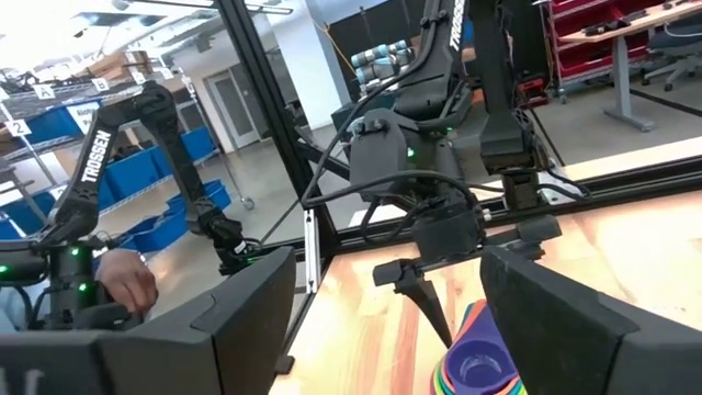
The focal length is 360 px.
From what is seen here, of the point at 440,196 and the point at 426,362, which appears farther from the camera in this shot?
the point at 426,362

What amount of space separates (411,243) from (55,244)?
0.574 m

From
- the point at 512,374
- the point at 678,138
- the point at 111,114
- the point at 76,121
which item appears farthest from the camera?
the point at 76,121

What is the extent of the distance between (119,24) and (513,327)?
4.925 meters

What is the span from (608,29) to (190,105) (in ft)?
12.213

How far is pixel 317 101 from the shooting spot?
509.7 centimetres

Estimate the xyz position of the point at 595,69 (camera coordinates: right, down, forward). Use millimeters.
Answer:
(2382, -1270, 3433)

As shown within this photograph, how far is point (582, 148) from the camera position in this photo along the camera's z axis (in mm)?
2579

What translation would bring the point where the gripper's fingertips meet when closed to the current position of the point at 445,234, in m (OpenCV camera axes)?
(0.070, 0.012, 0.196)

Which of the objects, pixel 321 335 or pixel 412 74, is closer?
pixel 412 74

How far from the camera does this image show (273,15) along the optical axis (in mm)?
4838

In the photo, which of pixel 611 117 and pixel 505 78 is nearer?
pixel 505 78

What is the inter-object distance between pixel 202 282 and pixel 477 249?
280.5 centimetres

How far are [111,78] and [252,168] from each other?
6.946 ft

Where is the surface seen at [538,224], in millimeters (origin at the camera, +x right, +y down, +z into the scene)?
(163, 22, 309)

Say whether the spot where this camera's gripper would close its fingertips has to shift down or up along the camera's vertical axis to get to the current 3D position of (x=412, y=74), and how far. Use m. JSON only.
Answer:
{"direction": "up", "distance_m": 0.155}

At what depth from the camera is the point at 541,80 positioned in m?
3.675

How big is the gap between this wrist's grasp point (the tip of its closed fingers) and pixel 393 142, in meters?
0.204

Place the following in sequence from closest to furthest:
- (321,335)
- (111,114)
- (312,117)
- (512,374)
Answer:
(512,374) < (321,335) < (111,114) < (312,117)

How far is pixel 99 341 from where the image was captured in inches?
1.40

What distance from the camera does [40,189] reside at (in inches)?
96.06

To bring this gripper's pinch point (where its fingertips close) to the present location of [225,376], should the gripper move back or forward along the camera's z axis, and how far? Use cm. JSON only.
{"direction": "back", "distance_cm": 4.7}

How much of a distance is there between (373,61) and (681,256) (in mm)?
2353

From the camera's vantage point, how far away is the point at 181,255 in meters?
3.536

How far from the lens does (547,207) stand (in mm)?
565

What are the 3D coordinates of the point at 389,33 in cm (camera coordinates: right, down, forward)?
(40.9, -179.5, 382.1)

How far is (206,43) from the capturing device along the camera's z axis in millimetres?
4471
